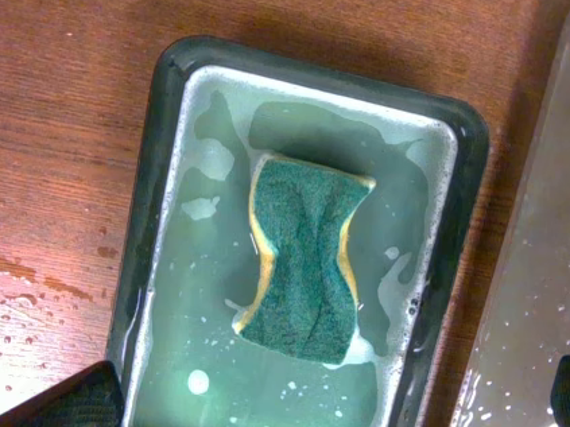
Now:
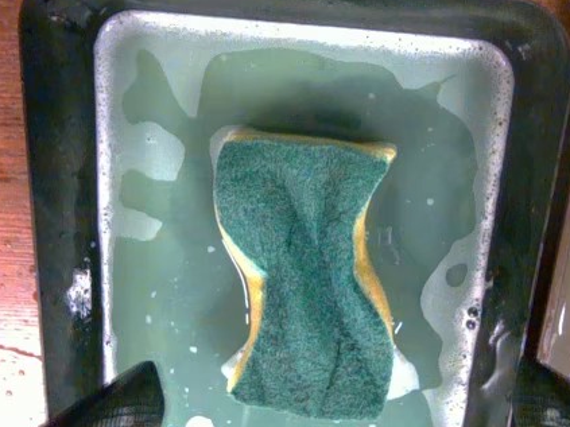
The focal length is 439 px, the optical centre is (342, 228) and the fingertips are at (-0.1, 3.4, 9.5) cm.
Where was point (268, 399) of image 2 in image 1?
[265, 341]
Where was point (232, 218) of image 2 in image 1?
[263, 210]
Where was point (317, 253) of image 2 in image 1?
[314, 243]
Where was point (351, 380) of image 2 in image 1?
[325, 334]
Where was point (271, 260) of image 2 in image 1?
[284, 241]
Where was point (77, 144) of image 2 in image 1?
[164, 146]
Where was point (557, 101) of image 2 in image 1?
[479, 165]
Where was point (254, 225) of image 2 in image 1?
[277, 216]
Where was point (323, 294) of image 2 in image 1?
[315, 271]
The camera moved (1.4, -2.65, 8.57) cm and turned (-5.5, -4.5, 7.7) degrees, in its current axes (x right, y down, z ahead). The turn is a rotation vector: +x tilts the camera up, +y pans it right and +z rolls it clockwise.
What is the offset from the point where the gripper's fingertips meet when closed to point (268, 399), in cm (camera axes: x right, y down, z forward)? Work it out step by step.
In image 1: (265, 341)
Lens distortion: small
Without the rotation = (265, 341) rotated by (5.5, 4.5, -7.7) degrees = (314, 303)
Shift in y = 303 - 399 = -96 px
Pixels from centre = 303 - 228 = 75 px
Depth = (focal length * move down - pixels from centre * move ahead) / shift = (439 * (-2.65) - 75 * 8.57) / (-96) = (-1163.35 - 642.75) / (-96) = -1806.1 / (-96) = 18.8 cm
Right of the camera = (x - centre x) * depth / focal length = (268 - 342) * 18.8 / 439 = -3.2 cm
Down from the camera = (y - centre y) * depth / focal length = (399 - 228) * 18.8 / 439 = 7.3 cm
Offset = (right, down, depth) - fingertips = (-3.2, 7.3, 18.8) - (-0.1, 3.4, 9.5) = (-3.1, 3.9, 9.3) cm
Would the fingertips close on that exact spot? no
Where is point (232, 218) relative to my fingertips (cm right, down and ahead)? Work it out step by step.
In image 1: (263, 210)
Lens distortion: small
Without the rotation = (263, 210) rotated by (5.5, 4.5, -7.7) degrees = (293, 176)
Shift in x = 293 - 232 = 61 px
Pixels from centre = 293 - 342 = -49 px
Depth = (focal length * move right - pixels from centre * move ahead) / shift = (439 * 1.4 - (-49) * 8.57) / 61 = (614.6 - (-419.93)) / 61 = 1034.53 / 61 = 17.0 cm
Right of the camera = (x - centre x) * depth / focal length = (232 - 342) * 17.0 / 439 = -4.3 cm
Down from the camera = (y - centre y) * depth / focal length = (218 - 228) * 17.0 / 439 = -0.4 cm
Offset = (right, down, depth) - fingertips = (-4.3, -0.4, 17.0) - (-0.1, 3.4, 9.5) = (-4.2, -3.8, 7.5) cm
Would the fingertips close on that exact spot? no
